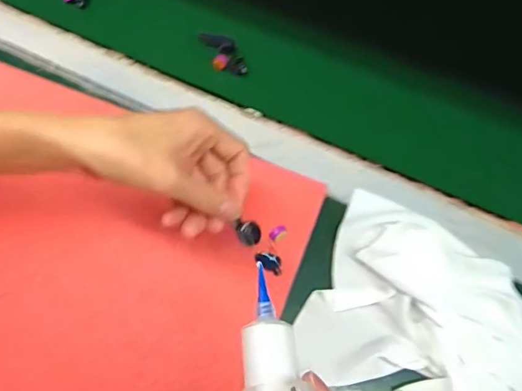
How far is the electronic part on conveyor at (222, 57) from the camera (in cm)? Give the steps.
Edge pixels: (198, 34), (247, 73)
True span ≈ 5.6 cm
Span in pixels = √((247 - 198)² + (73 - 34)²) = 63 px
Focal length ≈ 450 px
Depth = focal length × true span / span in pixels = 450 × 5.6 / 63 = 40.0 cm
